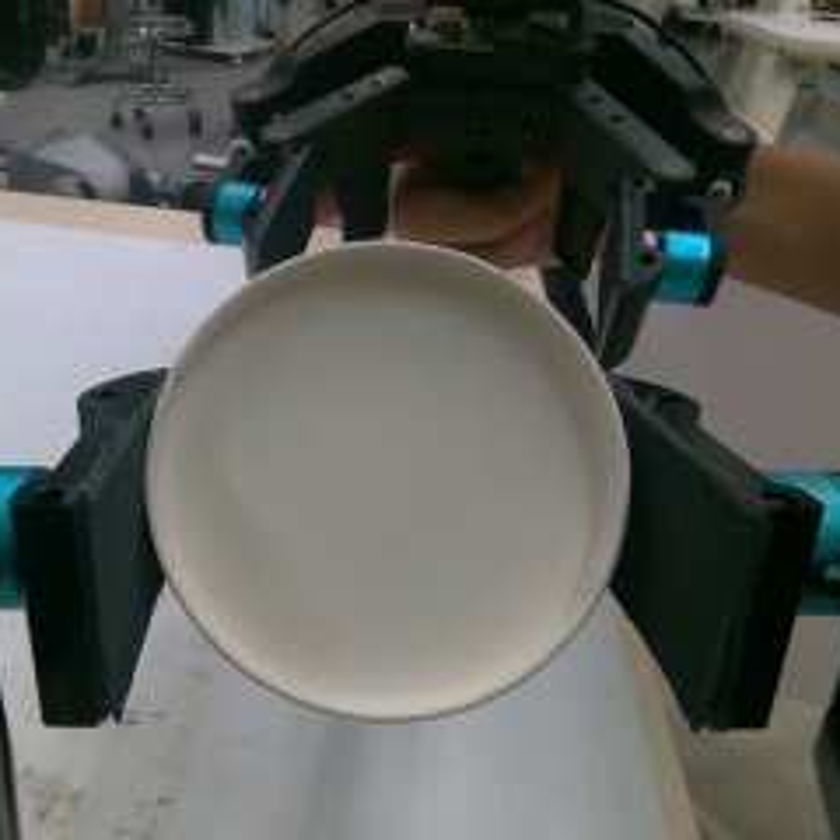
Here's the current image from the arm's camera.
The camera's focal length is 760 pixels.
Query: I'm curious how wide the white cup seen at x=390, y=470 is. In mm, please. Number only.
Result: 53
Query: Tell me the distance from the camera to the white cup seen at x=390, y=470. In mm, please. Number only.
Result: 88
